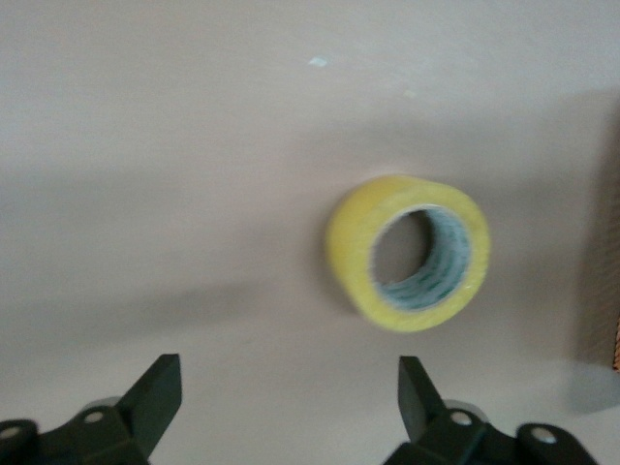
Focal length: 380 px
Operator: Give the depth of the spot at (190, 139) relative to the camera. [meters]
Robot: 0.247 m or so.
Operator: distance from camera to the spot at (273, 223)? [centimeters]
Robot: It's 27.6 cm away.
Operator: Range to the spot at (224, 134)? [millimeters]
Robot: 251 mm, roughly.
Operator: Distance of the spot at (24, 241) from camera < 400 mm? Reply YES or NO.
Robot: YES
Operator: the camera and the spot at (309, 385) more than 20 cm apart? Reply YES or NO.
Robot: YES
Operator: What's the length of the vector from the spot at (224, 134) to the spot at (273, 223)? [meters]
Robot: About 0.071 m, straight-line.
